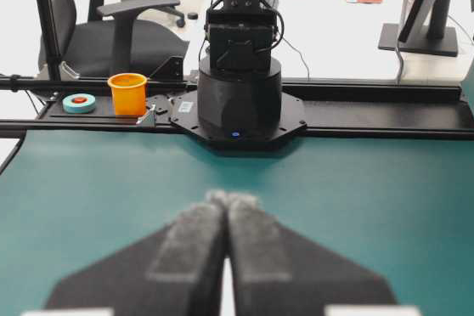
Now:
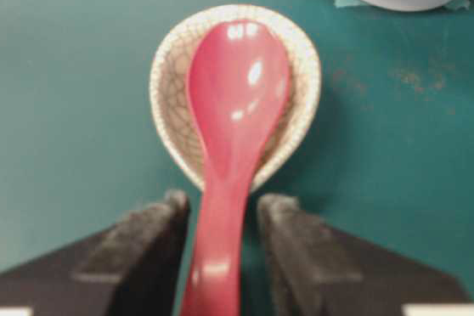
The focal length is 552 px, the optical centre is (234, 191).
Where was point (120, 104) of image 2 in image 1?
out of view
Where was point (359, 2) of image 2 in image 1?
out of view
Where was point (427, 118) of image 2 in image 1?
out of view
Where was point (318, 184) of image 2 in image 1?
out of view
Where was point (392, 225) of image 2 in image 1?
out of view
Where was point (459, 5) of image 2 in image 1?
out of view
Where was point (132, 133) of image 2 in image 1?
out of view
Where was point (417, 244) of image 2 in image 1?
out of view
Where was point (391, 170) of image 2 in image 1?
out of view
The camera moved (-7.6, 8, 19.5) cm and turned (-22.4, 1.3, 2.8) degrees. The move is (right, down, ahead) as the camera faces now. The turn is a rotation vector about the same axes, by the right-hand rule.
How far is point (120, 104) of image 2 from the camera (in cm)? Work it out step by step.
In image 1: out of view, so can't triangulate
Depth by eye ≈ 23.3 cm
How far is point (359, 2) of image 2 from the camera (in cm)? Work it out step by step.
In image 1: out of view, so can't triangulate
Depth by eye ≈ 26.8 cm
